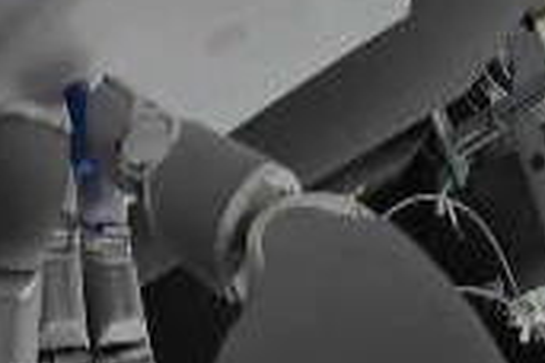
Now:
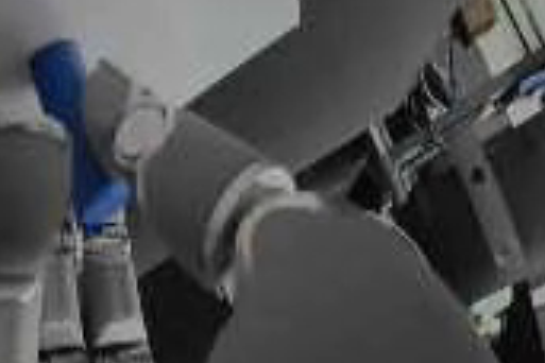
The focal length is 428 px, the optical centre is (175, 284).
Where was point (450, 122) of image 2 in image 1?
[510, 106]
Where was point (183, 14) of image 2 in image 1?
[320, 9]
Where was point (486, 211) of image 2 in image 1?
[543, 199]
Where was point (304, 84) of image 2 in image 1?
[393, 71]
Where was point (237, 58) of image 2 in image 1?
[349, 48]
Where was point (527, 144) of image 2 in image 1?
out of view
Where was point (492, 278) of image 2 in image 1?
out of view
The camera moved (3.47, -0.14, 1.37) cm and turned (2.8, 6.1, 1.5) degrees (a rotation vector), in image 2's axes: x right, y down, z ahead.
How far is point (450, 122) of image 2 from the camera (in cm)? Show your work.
Same point in image 1: (510, 106)
Lens distortion: too large to triangulate
Depth by eye ~ 88.3 cm
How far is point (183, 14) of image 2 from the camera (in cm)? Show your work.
Same point in image 1: (320, 9)
Lens distortion: too large to triangulate
Depth by eye ~ 14.1 cm
